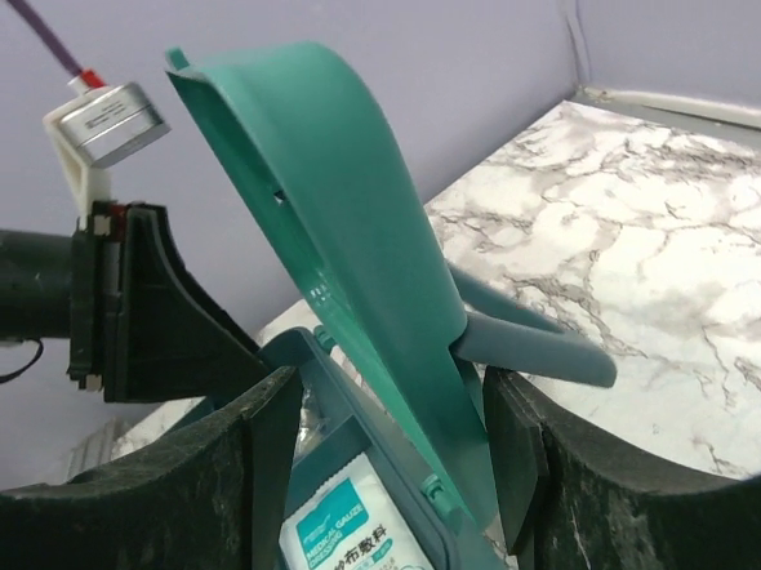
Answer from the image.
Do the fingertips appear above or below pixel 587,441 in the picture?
Above

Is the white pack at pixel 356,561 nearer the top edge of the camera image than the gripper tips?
No

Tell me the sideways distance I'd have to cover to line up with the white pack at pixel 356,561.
Left by 0.02 metres

